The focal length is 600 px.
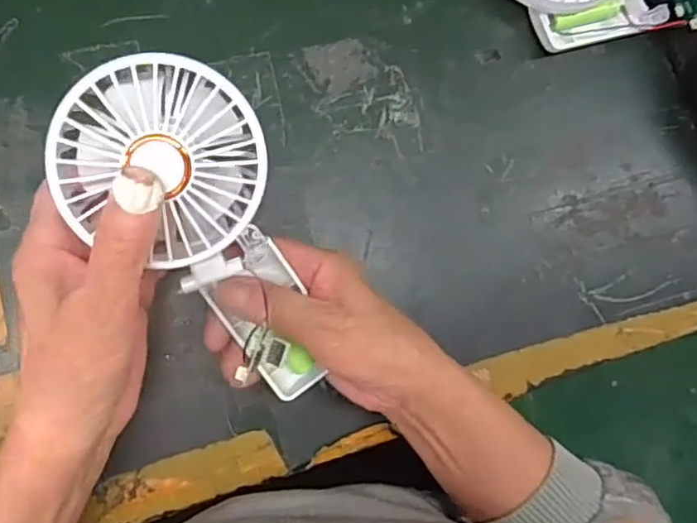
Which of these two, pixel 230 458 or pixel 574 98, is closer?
pixel 230 458

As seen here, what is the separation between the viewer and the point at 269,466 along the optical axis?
0.369 m

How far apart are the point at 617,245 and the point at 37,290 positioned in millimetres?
367

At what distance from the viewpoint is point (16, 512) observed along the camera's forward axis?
237mm

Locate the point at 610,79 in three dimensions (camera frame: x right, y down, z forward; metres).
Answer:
(0.184, -0.132, 0.443)

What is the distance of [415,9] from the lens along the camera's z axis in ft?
1.340

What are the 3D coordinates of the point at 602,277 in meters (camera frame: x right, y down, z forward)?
(0.167, 0.009, 0.428)

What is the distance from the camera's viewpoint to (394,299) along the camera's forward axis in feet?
1.290

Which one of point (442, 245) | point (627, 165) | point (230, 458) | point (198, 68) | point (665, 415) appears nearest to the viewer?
point (198, 68)

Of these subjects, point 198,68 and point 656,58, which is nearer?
point 198,68

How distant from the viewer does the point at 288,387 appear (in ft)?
1.100

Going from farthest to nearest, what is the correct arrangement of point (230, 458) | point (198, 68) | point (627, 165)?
point (627, 165), point (230, 458), point (198, 68)

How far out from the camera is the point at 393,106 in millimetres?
402

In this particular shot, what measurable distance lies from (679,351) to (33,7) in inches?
51.76

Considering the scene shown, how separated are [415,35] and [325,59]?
0.217 ft

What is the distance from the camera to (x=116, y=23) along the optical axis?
1.178 ft

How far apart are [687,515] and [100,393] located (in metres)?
1.334

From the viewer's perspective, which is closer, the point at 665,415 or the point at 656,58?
the point at 656,58

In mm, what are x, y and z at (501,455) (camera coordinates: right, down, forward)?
(78, 100, 337)

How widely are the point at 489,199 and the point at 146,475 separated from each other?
0.909 feet

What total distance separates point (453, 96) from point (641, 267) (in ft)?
0.564

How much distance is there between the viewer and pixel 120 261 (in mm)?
224

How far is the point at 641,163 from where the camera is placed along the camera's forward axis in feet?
1.461
